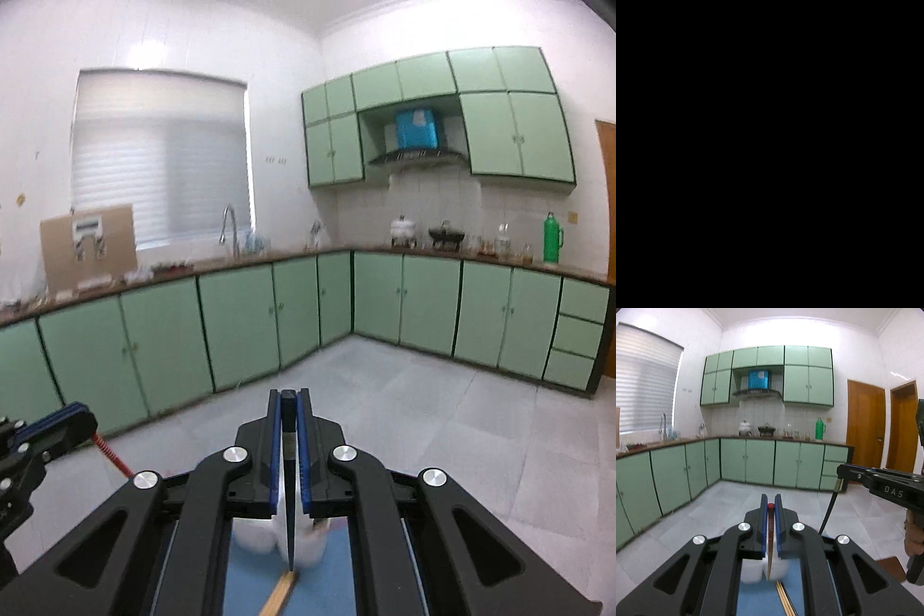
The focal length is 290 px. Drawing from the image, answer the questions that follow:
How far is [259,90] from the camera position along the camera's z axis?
206.8 centimetres

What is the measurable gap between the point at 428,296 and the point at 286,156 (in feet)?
5.69

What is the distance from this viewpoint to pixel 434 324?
202.5 centimetres

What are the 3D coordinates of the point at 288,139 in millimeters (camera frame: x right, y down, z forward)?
(-158, -1582, 2401)

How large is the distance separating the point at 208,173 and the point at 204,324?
1.19 metres

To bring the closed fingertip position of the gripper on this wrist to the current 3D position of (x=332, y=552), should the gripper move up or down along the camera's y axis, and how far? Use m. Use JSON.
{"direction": "down", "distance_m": 0.327}

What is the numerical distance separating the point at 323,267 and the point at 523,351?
5.206 feet

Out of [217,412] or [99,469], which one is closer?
[99,469]

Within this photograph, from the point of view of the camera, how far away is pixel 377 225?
108.71 inches

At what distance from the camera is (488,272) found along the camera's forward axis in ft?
5.40

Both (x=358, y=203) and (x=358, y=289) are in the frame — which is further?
(x=358, y=203)

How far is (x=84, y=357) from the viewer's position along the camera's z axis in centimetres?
105.7

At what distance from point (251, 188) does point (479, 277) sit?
6.059ft

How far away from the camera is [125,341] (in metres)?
1.21

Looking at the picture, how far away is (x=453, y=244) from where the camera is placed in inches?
79.86

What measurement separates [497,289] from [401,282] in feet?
2.48

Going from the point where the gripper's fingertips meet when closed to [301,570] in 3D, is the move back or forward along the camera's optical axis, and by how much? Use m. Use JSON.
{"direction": "forward", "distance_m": 0.168}

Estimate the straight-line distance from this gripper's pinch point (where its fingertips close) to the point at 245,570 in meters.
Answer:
0.39

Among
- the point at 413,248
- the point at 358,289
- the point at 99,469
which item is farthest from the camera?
the point at 358,289

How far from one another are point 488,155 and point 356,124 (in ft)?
3.77

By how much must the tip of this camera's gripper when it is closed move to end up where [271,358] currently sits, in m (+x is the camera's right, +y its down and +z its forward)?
(-0.233, 0.289, 1.763)

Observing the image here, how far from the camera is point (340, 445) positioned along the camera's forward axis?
81 mm

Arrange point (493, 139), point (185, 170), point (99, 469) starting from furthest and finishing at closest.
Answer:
point (185, 170) → point (493, 139) → point (99, 469)

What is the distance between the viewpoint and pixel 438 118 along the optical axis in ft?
6.21

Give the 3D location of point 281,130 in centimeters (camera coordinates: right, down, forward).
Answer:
(-21.8, -163.7, 232.4)

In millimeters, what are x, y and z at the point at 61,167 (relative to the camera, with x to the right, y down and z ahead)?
(-1466, -897, 1135)
